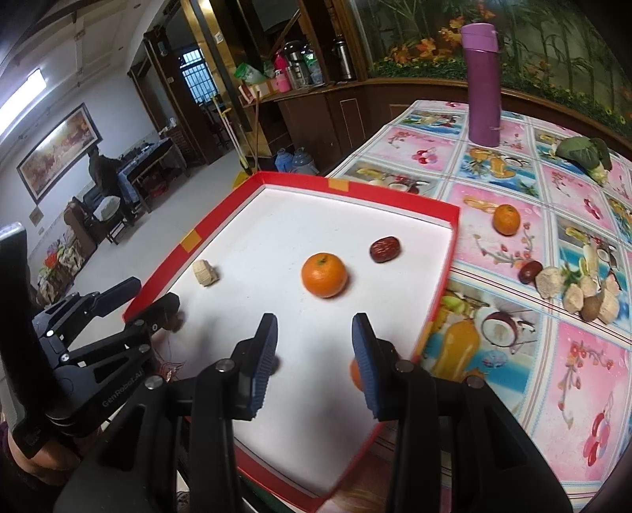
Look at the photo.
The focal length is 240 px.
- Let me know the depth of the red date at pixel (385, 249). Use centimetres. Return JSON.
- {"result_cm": 19.7}
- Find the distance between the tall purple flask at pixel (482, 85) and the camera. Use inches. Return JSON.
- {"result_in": 9.2}
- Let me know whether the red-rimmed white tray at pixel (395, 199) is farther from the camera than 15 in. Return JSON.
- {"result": false}
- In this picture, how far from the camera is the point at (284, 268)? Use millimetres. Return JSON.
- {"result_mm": 227}
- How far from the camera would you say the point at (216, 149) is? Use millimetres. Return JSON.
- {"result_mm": 3344}
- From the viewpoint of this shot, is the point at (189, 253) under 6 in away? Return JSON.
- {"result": false}
